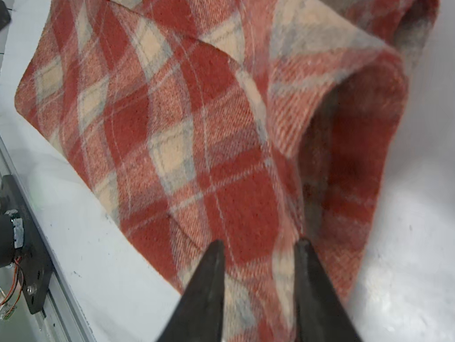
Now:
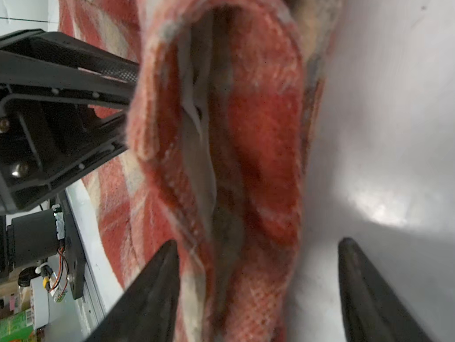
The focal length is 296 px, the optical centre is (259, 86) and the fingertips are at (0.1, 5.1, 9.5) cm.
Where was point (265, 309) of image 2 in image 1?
[351, 269]
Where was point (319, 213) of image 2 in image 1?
[384, 204]
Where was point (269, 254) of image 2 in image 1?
[350, 230]
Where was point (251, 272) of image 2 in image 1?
[332, 245]
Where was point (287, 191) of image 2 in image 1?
[376, 184]
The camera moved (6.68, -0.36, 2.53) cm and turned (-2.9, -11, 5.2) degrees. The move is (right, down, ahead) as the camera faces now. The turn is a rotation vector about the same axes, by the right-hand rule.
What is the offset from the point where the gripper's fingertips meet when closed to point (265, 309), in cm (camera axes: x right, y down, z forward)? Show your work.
Match in image 1: (351, 269)
Lens distortion: small
Corrected for the turn = (351, 269) rotated by (2.9, 11, -5.2) degrees = (431, 252)
Parallax in x = 431 - 265 = 166 px
Pixels from centre = 431 - 259 = 172 px
Depth = (focal length * move right - pixels from centre * move ahead) / parallax = (296 * 6.68 - 172 * 2.53) / 166 = (1977.28 - 435.16) / 166 = 1542.12 / 166 = 9.3 cm
Right of the camera ~ 0.2 cm
Down from the camera ~ 6.5 cm
From the fingertips = (right, down, depth) - fingertips = (0.2, 6.5, 9.3) - (0.1, 5.1, 9.5) = (0.1, 1.4, -0.2) cm
Between the fingers? maybe
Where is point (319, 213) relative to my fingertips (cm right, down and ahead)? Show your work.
Match in image 1: (384, 204)
Lens distortion: small
Corrected for the turn = (384, 204) rotated by (2.9, 11, -5.2) degrees = (466, 184)
Parallax in x = 466 - 319 = 147 px
Pixels from centre = 466 - 259 = 207 px
Depth = (focal length * move right - pixels from centre * move ahead) / parallax = (296 * 6.68 - 207 * 2.53) / 147 = (1977.28 - 523.71) / 147 = 1453.57 / 147 = 9.9 cm
Right of the camera ~ 2.0 cm
Down from the camera ~ 4.0 cm
From the fingertips = (right, down, depth) - fingertips = (2.0, 4.0, 9.9) - (0.1, 5.1, 9.5) = (1.9, -1.1, 0.4) cm
Between the fingers? maybe
